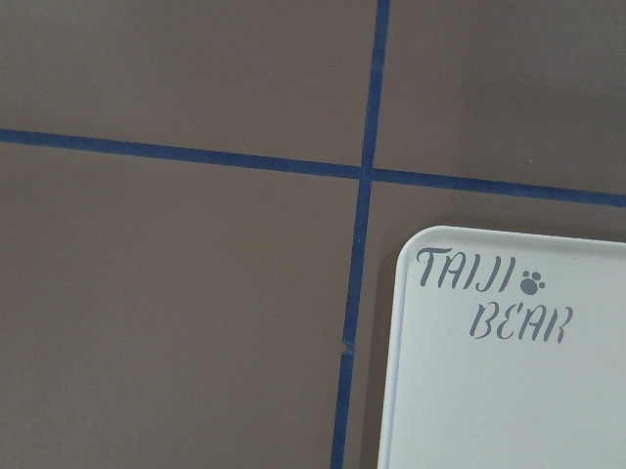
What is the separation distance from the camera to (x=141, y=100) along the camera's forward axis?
341 millimetres

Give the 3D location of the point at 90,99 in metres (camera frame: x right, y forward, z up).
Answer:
(-0.167, 0.339, 0.103)

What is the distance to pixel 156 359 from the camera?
0.347 metres

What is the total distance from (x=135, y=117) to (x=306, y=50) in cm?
13.9

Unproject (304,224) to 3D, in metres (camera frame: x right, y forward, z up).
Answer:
(-0.007, 0.349, 0.010)

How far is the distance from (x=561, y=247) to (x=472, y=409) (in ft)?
0.476

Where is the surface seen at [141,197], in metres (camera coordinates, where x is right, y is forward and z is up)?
(-0.130, 0.343, 0.030)

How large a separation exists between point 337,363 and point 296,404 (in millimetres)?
44

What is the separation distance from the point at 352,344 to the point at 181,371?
13.3cm

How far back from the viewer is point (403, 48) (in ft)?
1.145

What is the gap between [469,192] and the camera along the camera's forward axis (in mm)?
354

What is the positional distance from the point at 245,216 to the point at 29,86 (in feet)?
0.613

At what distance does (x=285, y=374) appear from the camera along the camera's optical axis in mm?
352

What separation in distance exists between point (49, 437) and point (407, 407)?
27.5 centimetres

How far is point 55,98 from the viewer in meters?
0.338

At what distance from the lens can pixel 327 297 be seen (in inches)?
13.84

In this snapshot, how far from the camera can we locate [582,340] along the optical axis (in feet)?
1.182

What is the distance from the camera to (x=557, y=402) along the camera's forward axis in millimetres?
360
